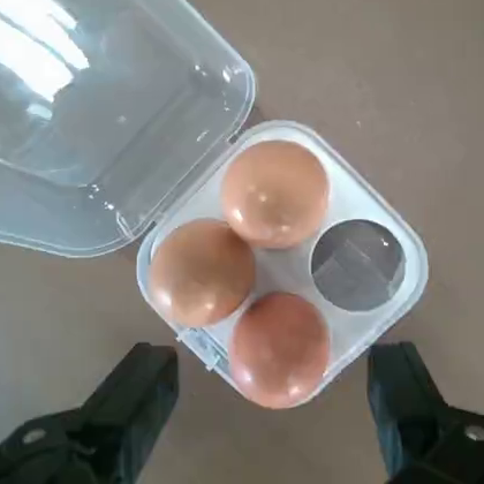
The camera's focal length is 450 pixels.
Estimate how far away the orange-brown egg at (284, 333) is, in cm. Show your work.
True size ≈ 4.5 cm
Edges: (259, 403), (299, 296)
Apparent size = √((299 - 259)² + (403 - 296)²) = 114 px
Distance = focal length × true size / apparent size = 450 × 4.5 / 114 = 17.8 cm
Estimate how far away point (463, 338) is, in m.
0.23
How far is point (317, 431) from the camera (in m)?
0.23
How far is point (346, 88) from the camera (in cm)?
21.6
